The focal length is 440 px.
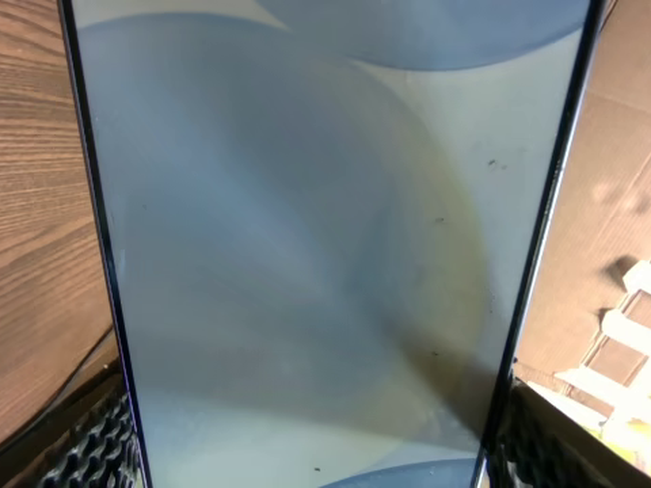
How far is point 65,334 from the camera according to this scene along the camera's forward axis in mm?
369

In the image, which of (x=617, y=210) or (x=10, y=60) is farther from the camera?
(x=617, y=210)

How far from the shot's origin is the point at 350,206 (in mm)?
74

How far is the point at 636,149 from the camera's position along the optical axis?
85.1 cm

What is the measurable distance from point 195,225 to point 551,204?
0.194ft

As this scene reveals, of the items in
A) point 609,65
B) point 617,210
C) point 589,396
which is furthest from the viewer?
point 589,396

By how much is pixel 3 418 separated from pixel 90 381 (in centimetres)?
10.7

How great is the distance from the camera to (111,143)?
0.067m

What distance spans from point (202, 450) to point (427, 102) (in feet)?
0.276

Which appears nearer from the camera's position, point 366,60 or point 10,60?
point 366,60

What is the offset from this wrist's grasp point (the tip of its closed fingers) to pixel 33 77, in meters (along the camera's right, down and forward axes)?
(-0.155, -0.127, 0.138)

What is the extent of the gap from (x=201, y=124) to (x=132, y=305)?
0.036 m

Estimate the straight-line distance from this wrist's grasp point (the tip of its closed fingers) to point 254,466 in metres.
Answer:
0.018

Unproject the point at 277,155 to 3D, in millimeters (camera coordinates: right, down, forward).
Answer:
(-8, -14, 70)

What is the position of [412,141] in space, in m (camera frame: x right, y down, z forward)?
(0.014, -0.016, 0.070)

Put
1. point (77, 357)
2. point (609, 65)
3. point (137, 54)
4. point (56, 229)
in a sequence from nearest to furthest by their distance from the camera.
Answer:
1. point (137, 54)
2. point (56, 229)
3. point (77, 357)
4. point (609, 65)

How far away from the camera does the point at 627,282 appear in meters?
0.917

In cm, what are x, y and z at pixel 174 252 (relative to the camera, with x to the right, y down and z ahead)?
(-2.6, 0.2, 7.5)

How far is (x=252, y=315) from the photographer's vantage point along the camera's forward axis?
81 mm

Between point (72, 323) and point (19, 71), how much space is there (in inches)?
8.94

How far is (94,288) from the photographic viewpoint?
38.2cm

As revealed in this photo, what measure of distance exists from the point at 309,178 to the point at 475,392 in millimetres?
55

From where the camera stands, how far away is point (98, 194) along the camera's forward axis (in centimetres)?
7.1

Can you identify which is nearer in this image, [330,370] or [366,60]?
[366,60]

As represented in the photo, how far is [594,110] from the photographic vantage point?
33.30 inches

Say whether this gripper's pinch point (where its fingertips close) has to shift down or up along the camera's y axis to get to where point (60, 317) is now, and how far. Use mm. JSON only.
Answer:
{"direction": "down", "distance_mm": 28}

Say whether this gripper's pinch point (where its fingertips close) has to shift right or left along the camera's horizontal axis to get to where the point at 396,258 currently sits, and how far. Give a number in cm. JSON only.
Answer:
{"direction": "right", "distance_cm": 2.0}
